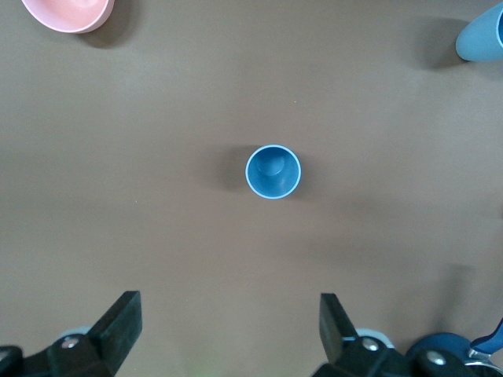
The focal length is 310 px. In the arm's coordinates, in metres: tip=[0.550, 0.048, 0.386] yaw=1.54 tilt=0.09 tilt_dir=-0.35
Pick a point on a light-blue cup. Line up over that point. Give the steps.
Light-blue cup: pixel (273, 172)
Going straight down, the gripper lands at: (251, 179)
Error right in the picture ~ 0.039 m
Error up in the picture ~ 0.013 m
Picture right, in the arm's axes = (cos(yaw), sin(yaw)) = (cos(1.54), sin(1.54)) = (0.031, 1.000)
Picture up, in the arm's axes = (-sin(yaw), cos(yaw)) = (-1.000, 0.031)
Move = error right * picture right + error up * picture up = 0.039 * (0.031, 1.000) + 0.013 * (-1.000, 0.031) = (-0.012, 0.039) m
Goal = tip + move = (0.550, 0.048) + (-0.012, 0.039) = (0.538, 0.087) m
Distance to move = sqrt((-0.012)**2 + 0.039**2) = 0.041 m
Already lined up (within 0.02 m)? 0.041 >= 0.02, so no
